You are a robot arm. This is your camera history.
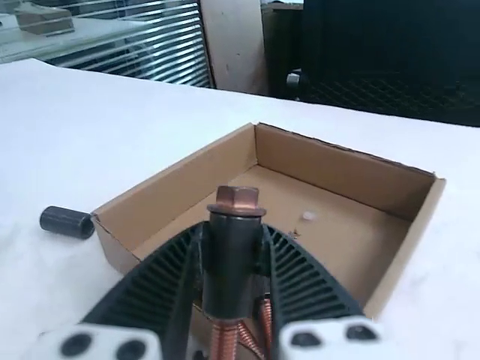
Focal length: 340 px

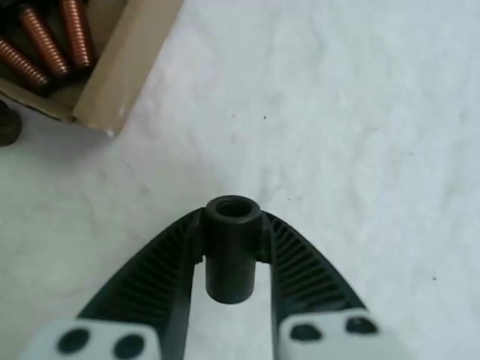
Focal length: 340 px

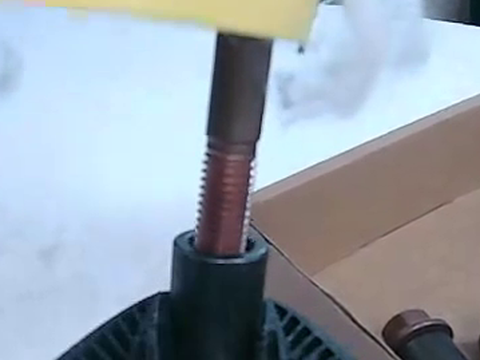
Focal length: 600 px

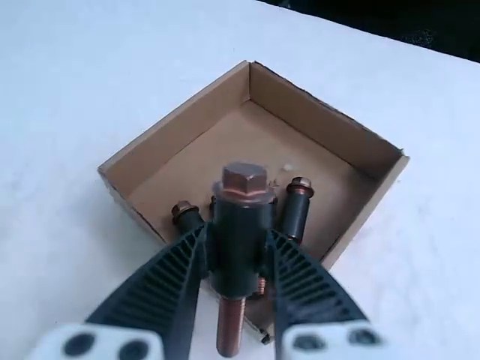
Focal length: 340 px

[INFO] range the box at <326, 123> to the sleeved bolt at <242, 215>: 193mm.
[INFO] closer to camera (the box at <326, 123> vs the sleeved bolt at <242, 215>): The sleeved bolt.
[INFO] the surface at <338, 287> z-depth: 94mm.
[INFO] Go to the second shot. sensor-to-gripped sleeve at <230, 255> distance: 121mm.
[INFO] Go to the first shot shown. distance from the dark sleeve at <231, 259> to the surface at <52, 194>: 220mm.
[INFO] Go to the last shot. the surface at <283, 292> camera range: 92mm.
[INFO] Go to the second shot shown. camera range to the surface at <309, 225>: 160mm.
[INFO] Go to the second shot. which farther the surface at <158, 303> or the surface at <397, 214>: The surface at <397, 214>.
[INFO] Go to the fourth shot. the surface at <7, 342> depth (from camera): 198mm.
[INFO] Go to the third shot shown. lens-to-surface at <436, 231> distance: 238mm.
